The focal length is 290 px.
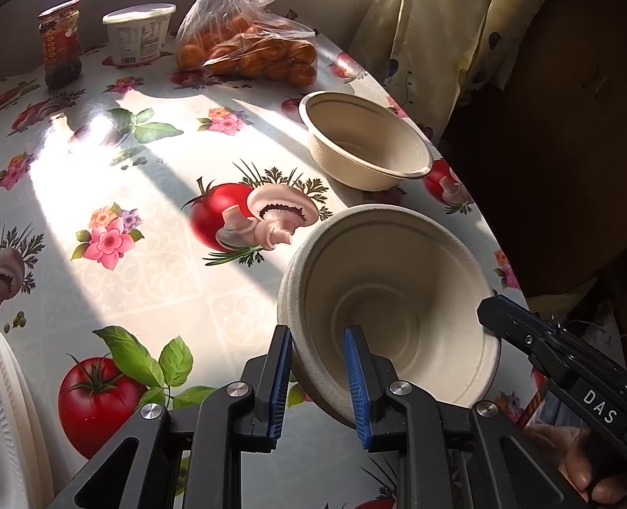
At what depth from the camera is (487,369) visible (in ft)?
0.424

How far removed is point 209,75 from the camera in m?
0.321

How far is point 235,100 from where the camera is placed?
0.295m

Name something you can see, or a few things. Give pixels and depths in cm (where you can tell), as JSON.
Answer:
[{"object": "curtain", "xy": [433, 19]}, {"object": "white tub", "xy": [138, 32]}, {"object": "beige paper bowl", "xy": [392, 293], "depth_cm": 18.6}, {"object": "flowered tablecloth", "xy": [130, 181], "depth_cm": 19.8}, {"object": "red jar", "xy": [58, 41]}]

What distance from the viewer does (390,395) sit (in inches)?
2.90

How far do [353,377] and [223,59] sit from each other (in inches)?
15.20

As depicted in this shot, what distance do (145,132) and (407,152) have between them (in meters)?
0.266

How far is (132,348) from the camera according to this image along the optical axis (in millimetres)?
140

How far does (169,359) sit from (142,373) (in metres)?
0.020

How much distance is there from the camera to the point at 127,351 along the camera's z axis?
0.452ft

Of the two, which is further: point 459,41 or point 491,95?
point 491,95

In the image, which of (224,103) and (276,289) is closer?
(276,289)

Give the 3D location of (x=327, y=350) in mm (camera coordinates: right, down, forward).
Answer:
(8, 53, 153)

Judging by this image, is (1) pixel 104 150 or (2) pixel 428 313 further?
(1) pixel 104 150

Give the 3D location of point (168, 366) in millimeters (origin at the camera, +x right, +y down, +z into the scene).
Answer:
(-84, 65, 142)

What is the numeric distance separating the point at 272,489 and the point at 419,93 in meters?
0.611

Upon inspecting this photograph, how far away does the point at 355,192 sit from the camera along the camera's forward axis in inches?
10.29

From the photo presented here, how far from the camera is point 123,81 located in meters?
0.273
